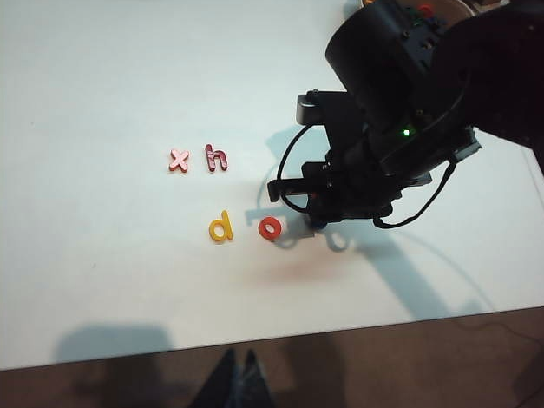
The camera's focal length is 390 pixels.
Q1. Of pixel 36,121 and pixel 436,349, which is a longer way from the camera? Answer in JSON.
A1. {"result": "pixel 436,349"}

Q2. Of pixel 202,262 and pixel 167,382, which is a longer way from the camera? Answer in JSON.
A2. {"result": "pixel 167,382"}

Q3. Of pixel 511,329 and pixel 34,290, which is a longer way from the camera? Answer in JSON.
A3. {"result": "pixel 511,329"}

Q4. I'd like the distance from the camera to pixel 245,21. Use m. No need to be exact. Answer in JSON.
A4. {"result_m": 0.54}

Q5. What's the as-the-crow-flies distance from pixel 167,382 to pixel 511,329, in m? No need to be exact. Answer in JSON.
A5. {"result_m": 1.15}

Q6. Straight-line distance, pixel 36,121 to pixel 245,21, in m? No need to be exact. Answer in JSON.
A6. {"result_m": 0.29}

